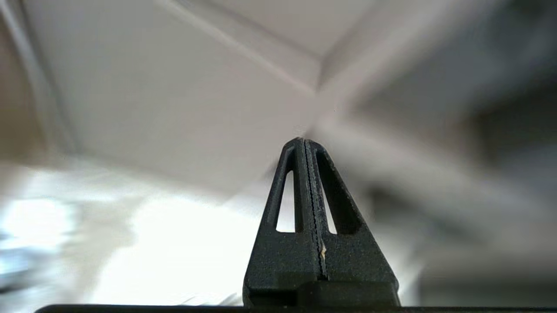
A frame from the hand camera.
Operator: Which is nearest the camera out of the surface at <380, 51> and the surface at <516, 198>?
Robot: The surface at <380, 51>, it seems.
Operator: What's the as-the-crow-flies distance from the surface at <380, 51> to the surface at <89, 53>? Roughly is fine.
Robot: Approximately 15 in.
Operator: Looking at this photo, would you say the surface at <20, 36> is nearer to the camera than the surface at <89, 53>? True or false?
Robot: true
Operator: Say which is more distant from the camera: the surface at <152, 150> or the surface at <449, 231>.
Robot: That would be the surface at <449, 231>.
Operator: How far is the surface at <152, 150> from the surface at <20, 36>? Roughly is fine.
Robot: That's roughly 13 in.
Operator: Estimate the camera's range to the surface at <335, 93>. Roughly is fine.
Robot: About 16 in.
